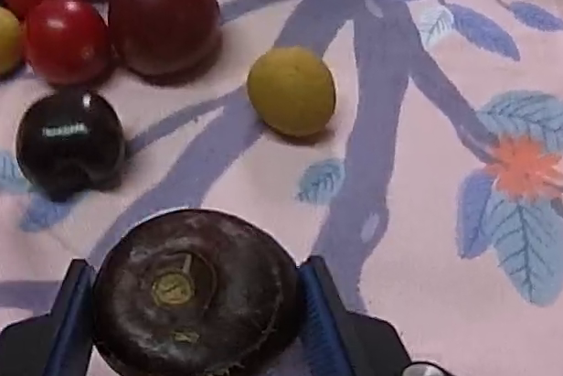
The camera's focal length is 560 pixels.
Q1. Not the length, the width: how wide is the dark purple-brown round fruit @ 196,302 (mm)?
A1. About 42 mm, judging by the image.

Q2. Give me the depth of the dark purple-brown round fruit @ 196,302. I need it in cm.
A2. 10.3 cm or so.

